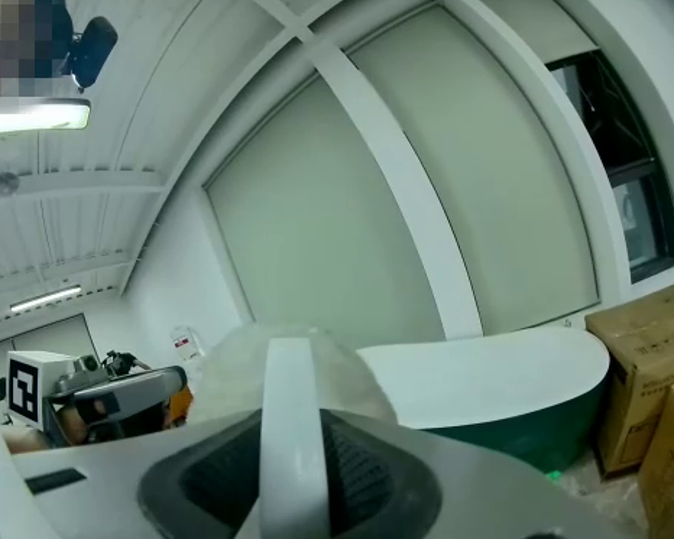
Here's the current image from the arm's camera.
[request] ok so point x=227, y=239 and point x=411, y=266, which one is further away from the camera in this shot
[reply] point x=227, y=239
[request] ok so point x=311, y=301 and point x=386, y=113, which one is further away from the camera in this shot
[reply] point x=311, y=301
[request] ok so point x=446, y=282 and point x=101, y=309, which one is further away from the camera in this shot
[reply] point x=101, y=309
